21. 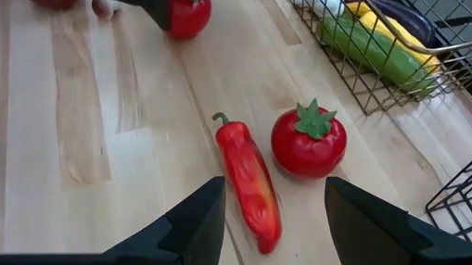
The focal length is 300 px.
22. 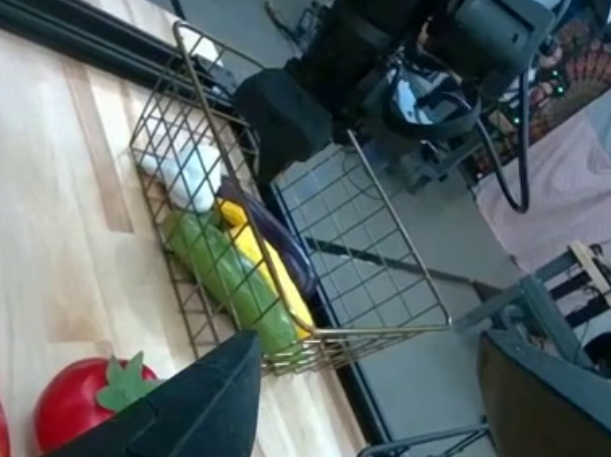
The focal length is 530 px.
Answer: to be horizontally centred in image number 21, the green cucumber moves left.
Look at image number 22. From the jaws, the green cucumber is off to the left as seen in the photo.
